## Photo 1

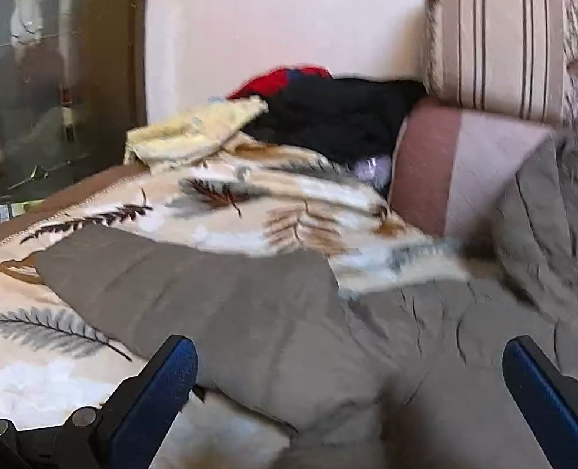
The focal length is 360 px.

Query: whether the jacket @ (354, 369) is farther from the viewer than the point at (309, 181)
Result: No
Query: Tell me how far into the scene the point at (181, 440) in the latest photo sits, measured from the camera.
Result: ~23 centimetres
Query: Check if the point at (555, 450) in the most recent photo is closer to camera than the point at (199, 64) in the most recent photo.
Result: Yes
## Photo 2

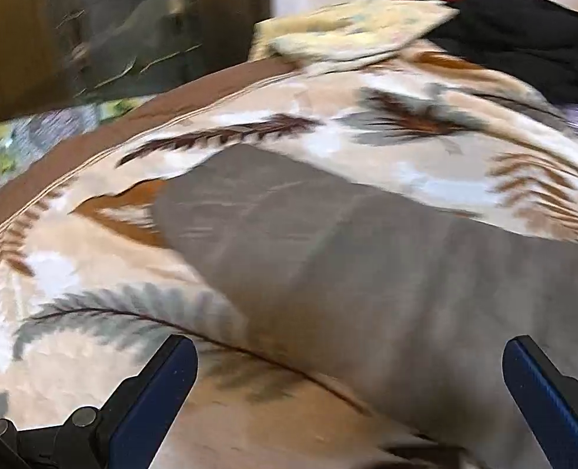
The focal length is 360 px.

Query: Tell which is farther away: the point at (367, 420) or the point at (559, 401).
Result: The point at (367, 420)
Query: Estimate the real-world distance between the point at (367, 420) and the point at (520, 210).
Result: ~25 centimetres
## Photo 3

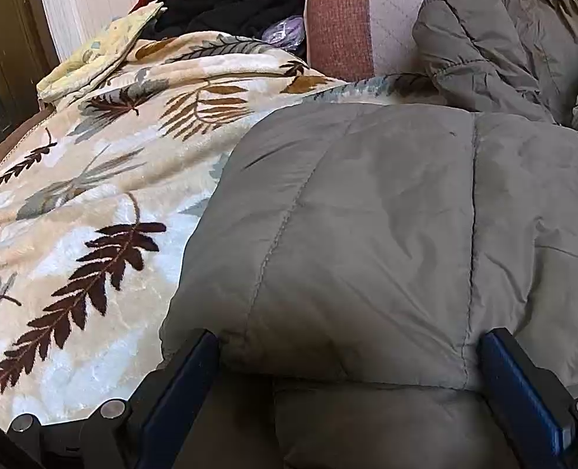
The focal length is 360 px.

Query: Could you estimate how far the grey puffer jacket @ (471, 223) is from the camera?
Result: ~12 centimetres
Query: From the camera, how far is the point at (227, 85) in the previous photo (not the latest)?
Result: ~48 centimetres
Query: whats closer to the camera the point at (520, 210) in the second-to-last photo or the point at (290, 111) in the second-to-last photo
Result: The point at (520, 210) in the second-to-last photo
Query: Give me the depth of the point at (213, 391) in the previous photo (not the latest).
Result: ~19 centimetres
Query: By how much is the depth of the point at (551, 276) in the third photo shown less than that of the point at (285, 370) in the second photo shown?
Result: 10 centimetres
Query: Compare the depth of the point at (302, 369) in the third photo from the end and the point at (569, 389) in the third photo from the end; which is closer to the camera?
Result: The point at (569, 389) in the third photo from the end
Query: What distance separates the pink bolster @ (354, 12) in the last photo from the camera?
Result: ~41 centimetres
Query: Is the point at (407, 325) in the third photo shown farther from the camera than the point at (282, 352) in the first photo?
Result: No
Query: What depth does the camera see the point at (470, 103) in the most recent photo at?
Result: ~25 centimetres
